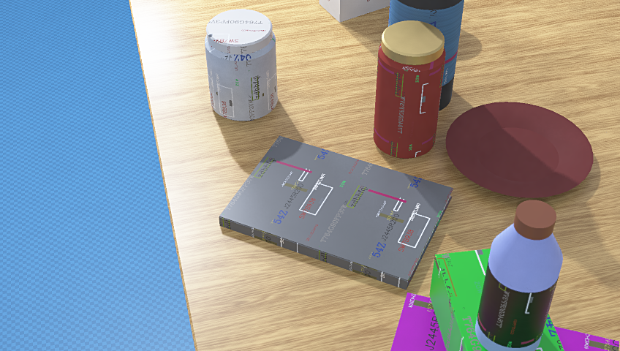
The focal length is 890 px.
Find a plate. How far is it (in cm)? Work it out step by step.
Pixel: (519, 149)
Edge pixels: (446, 137), (592, 162)
Span in pixels = √((592 − 446)² + (162 − 137)²) = 148 px
True span ≈ 17.3 cm
Distance from the camera = focal length × true span ÷ span in pixels = 890 × 17.3 ÷ 148 = 104.0 cm
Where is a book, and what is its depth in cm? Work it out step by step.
Pixel: (339, 210)
Edge pixels: (249, 176), (430, 239)
Span in pixels = √((430 − 249)² + (239 − 176)²) = 192 px
True span ≈ 22.2 cm
Distance from the camera = focal length × true span ÷ span in pixels = 890 × 22.2 ÷ 192 = 102.9 cm
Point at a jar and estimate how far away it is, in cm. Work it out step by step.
Pixel: (241, 64)
Edge pixels: (238, 9), (244, 120)
Span in pixels = √((244 − 238)² + (120 − 9)²) = 111 px
True span ≈ 13.6 cm
Distance from the camera = focal length × true span ÷ span in pixels = 890 × 13.6 ÷ 111 = 109.0 cm
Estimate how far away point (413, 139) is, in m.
1.05
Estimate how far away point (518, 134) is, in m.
1.10
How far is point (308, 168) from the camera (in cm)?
104.1
